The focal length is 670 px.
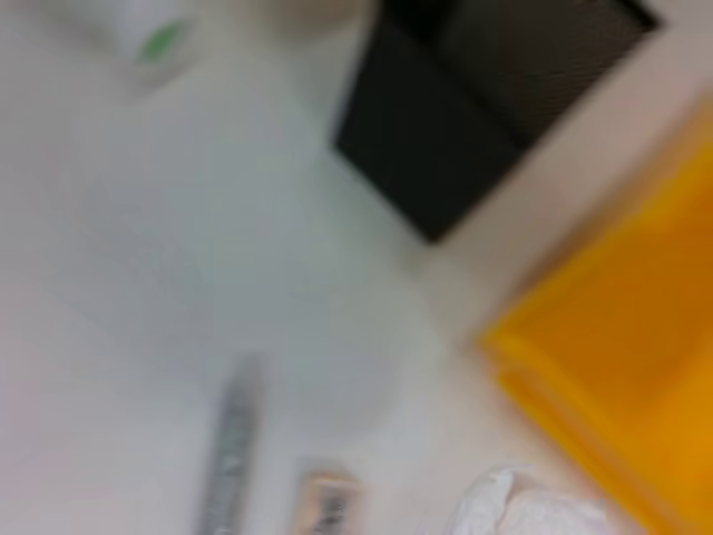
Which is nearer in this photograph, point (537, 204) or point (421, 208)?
point (421, 208)

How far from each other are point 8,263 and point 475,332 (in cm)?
20.4

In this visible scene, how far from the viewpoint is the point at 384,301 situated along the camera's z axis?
0.308 meters

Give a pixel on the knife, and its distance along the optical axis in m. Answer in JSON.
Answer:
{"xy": [228, 447], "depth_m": 0.279}

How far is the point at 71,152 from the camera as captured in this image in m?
0.299

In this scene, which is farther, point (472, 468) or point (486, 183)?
point (472, 468)

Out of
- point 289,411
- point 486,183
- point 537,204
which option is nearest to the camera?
point 486,183

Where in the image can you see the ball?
(524, 507)

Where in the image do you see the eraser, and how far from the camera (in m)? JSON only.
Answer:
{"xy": [329, 503], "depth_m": 0.280}

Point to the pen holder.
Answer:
[490,100]

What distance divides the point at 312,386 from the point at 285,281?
48 millimetres

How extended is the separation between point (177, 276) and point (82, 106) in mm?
90

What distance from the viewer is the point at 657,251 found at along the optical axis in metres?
0.340

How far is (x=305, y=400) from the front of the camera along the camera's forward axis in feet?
0.952

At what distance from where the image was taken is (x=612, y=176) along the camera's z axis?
34.8cm

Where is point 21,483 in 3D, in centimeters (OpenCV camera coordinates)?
(-13.2, 8.2, 26.1)

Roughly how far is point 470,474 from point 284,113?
0.612 feet

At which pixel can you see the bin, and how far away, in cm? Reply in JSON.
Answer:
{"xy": [624, 369], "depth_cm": 31.9}

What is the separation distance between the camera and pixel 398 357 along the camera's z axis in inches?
11.93

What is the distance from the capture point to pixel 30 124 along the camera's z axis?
29.9 cm

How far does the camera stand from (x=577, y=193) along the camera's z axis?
0.342 m

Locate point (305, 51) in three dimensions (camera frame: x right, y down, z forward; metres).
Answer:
(-0.029, -0.107, 0.333)
